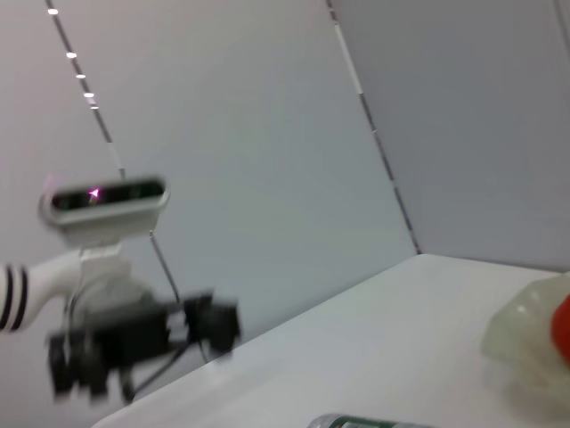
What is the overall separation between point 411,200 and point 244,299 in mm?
326

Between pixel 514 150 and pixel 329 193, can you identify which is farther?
pixel 329 193

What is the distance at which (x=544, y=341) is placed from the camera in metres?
0.481

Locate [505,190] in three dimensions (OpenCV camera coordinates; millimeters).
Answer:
(277, -32, 702)

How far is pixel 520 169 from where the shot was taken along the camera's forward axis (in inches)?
26.16

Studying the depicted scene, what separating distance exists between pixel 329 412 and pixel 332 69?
0.561 m

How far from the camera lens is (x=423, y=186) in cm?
86.8

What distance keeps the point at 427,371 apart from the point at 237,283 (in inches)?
15.21

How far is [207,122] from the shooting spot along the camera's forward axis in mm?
841

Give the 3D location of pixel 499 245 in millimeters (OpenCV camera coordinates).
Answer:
(291, 42, 759)

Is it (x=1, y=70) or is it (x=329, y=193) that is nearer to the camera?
(x=1, y=70)

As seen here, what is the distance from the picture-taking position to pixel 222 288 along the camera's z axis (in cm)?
86.3

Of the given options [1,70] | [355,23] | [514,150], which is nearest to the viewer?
[514,150]

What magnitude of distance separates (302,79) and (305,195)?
7.45 inches

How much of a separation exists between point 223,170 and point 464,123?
0.366 metres

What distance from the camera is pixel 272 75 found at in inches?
34.20

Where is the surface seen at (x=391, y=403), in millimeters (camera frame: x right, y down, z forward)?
(97, 183, 527)

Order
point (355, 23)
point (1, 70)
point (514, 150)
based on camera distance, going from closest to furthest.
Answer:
point (514, 150) → point (1, 70) → point (355, 23)

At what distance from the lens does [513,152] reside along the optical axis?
663 millimetres

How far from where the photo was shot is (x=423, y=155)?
0.834m

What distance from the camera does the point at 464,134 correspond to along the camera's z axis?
73.0 cm

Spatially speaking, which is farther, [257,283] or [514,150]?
[257,283]

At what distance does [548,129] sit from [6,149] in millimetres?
698
